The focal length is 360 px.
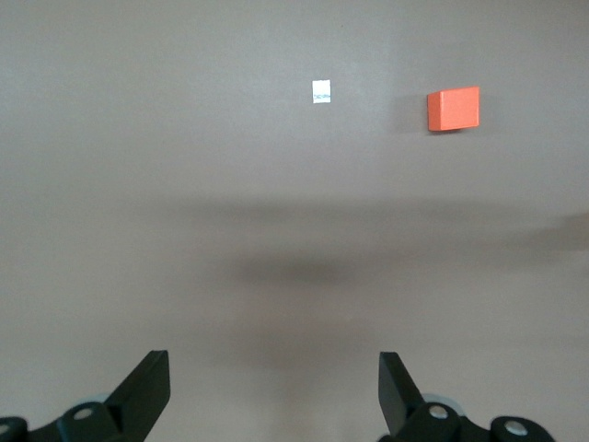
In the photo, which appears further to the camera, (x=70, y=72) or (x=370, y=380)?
(x=370, y=380)

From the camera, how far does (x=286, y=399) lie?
24.18 inches

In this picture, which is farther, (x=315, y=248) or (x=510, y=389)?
(x=510, y=389)

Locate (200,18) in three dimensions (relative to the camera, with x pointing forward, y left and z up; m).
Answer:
(0.463, 0.127, 0.270)

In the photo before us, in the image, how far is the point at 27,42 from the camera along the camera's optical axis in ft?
1.550

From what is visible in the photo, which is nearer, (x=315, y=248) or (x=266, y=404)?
(x=315, y=248)

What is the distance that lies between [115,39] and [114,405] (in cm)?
50.4

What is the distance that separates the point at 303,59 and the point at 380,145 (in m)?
0.158

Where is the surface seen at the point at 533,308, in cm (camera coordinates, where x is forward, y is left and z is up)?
(56.8, -37.9, -13.5)

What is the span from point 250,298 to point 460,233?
1.110 ft

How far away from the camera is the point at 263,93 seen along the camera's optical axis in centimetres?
48.7

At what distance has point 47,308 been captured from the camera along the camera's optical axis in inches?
22.67

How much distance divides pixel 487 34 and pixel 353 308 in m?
0.428

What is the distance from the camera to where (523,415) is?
0.618 meters

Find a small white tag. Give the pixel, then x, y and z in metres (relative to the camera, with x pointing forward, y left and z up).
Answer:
(321, 90), at (0.485, -0.033, 0.183)

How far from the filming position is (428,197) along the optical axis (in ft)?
1.716

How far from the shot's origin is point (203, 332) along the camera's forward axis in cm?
58.3

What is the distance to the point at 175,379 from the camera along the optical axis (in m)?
0.607
